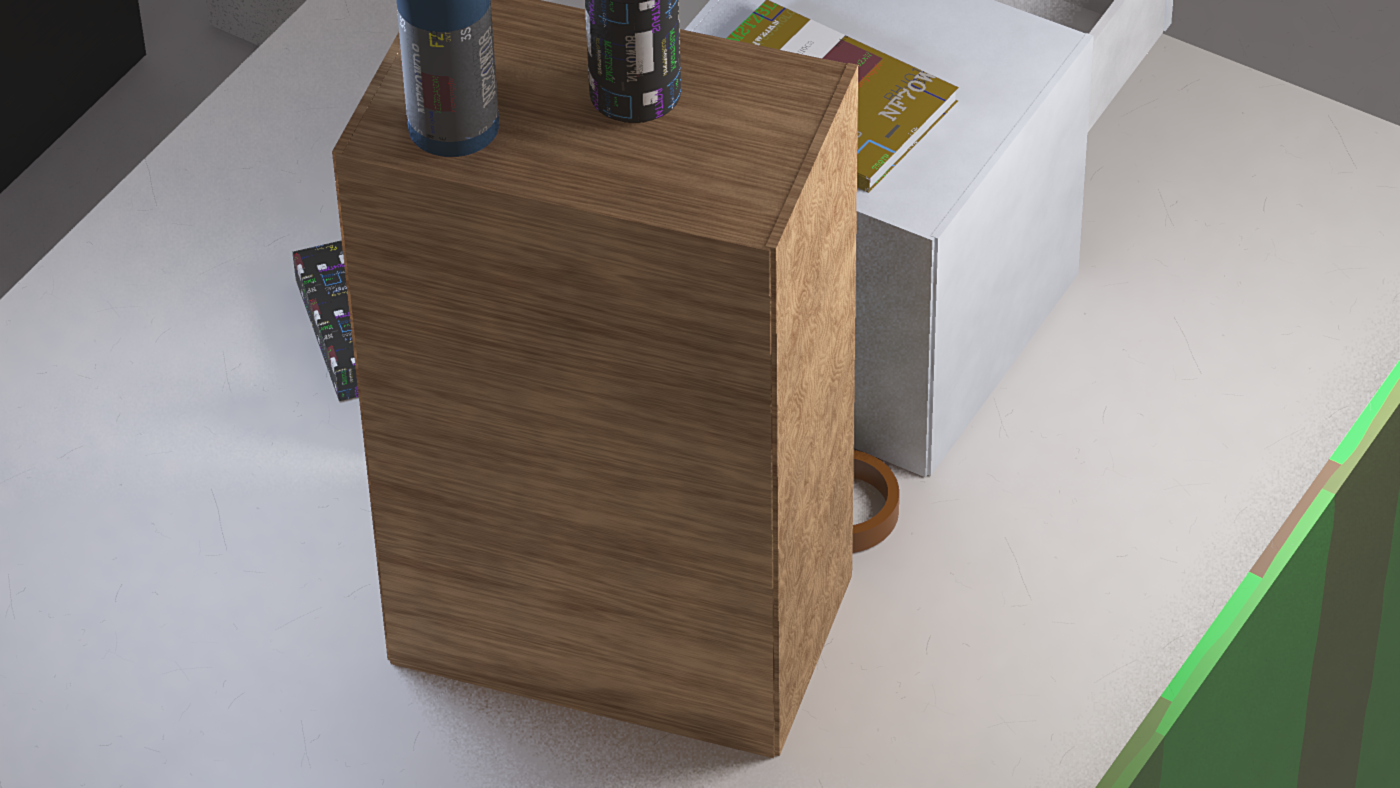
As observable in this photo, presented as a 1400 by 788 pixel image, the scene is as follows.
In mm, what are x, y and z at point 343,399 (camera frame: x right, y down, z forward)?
(-303, 5, 3694)

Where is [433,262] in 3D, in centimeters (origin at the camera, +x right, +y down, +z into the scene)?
(-19.2, -9.5, 313.4)

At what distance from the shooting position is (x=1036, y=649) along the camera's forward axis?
3.495m

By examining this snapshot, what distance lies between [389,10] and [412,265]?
93.7 centimetres

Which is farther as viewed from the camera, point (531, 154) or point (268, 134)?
point (268, 134)

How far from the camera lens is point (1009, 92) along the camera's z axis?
3537 mm

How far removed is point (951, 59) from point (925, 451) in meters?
0.325

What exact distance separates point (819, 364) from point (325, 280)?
2.144 feet

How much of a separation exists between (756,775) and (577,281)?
1.672 feet

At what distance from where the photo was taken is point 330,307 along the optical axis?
12.208ft

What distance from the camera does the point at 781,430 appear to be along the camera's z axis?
316.3 cm

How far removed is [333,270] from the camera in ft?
12.309

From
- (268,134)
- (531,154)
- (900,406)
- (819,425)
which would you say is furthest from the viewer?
(268,134)

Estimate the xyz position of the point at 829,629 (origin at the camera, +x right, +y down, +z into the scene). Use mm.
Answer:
(105, 190, 3509)

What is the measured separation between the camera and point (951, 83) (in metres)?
3.545

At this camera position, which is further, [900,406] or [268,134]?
[268,134]

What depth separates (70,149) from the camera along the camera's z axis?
5018 millimetres

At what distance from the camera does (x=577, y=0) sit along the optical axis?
404.5 cm

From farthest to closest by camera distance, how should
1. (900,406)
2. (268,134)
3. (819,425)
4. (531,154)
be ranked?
1. (268,134)
2. (900,406)
3. (819,425)
4. (531,154)

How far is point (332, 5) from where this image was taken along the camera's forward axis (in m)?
4.046

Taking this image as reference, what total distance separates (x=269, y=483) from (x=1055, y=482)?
0.657 m

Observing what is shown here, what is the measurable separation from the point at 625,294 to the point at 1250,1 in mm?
2218

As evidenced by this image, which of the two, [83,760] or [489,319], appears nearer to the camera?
[489,319]
